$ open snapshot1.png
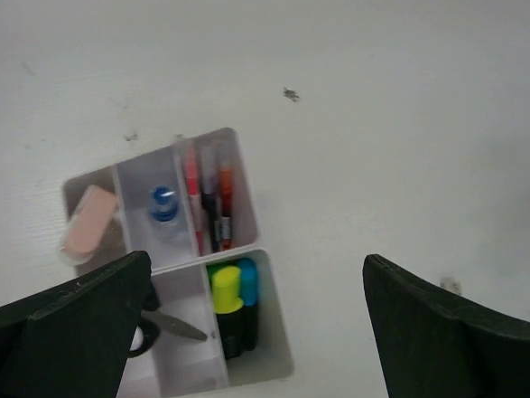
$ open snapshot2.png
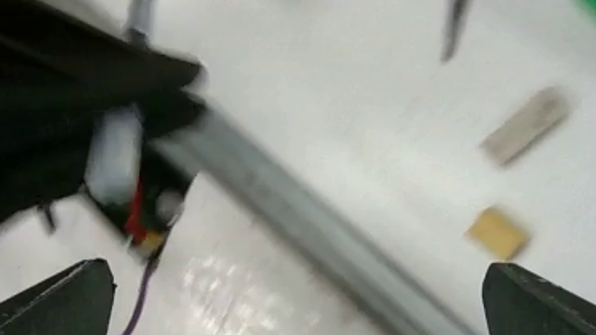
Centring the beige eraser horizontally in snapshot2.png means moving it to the left.
